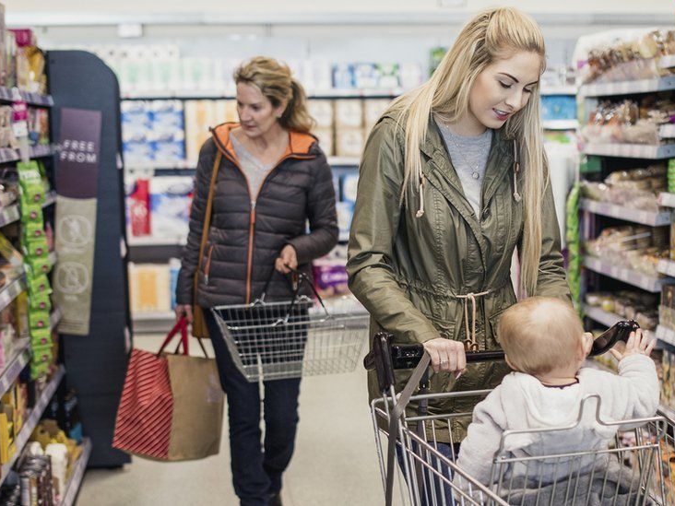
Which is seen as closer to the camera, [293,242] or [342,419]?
[293,242]

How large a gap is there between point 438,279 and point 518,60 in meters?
0.53

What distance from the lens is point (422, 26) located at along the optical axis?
7.99 meters

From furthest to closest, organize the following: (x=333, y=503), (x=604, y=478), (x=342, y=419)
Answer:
(x=342, y=419), (x=333, y=503), (x=604, y=478)

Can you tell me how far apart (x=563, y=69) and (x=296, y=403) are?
5250 millimetres

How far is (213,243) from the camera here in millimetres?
3438

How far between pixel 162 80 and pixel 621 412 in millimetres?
5962

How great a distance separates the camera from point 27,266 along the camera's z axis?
3.72 metres

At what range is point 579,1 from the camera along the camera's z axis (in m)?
8.26

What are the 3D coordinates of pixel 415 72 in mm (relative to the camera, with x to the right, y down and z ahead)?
(619, -1438, 7410)

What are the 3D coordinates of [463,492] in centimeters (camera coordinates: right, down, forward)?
(22, 42, 162)

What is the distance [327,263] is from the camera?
734 cm

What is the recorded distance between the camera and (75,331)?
4206 millimetres

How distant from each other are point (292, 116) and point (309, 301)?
71 centimetres

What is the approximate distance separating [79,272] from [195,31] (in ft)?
13.6

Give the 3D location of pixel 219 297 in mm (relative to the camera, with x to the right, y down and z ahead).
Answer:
(-434, 162, 3388)

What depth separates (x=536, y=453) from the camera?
5.89ft

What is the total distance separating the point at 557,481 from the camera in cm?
184

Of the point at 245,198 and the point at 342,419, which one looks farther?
the point at 342,419

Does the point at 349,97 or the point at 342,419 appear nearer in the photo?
the point at 342,419

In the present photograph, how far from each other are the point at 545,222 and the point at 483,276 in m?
0.23

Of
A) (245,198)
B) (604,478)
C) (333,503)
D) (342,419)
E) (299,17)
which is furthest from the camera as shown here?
(299,17)

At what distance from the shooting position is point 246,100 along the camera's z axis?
131 inches
